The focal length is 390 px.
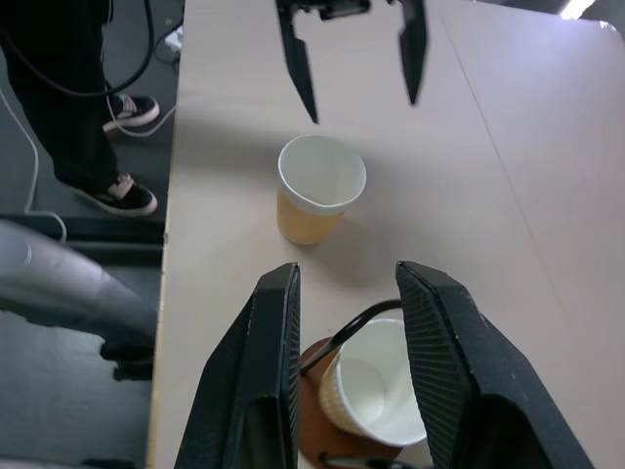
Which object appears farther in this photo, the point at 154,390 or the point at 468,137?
the point at 468,137

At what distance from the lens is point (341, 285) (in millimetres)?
361

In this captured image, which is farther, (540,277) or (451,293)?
(540,277)

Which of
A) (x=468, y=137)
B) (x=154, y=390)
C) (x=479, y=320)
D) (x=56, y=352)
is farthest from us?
(x=56, y=352)

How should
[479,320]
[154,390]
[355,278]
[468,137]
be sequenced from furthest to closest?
[468,137] > [355,278] > [154,390] > [479,320]

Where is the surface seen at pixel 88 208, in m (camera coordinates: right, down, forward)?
(-0.634, -0.076, 1.106)

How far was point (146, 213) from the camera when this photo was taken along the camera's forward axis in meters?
1.116

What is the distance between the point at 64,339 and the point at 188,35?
82.2 cm

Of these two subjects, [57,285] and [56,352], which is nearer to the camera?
[57,285]

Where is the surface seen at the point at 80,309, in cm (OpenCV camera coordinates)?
(-27.6, 9.1, 46.4)

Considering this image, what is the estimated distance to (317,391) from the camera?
0.305 m

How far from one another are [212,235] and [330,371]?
0.170 metres

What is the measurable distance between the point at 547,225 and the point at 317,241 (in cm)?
28.8

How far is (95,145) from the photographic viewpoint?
3.075 feet

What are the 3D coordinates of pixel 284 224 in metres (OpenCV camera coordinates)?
(-0.020, -0.009, 0.347)

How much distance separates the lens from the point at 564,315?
397 millimetres

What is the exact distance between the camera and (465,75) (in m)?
0.562

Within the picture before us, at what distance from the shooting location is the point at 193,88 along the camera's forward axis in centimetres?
43.7

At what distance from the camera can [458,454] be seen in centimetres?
6.5

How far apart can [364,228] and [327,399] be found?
0.179 m

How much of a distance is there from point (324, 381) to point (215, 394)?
0.234 meters

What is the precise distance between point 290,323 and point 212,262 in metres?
0.285

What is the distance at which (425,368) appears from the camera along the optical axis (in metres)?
0.079
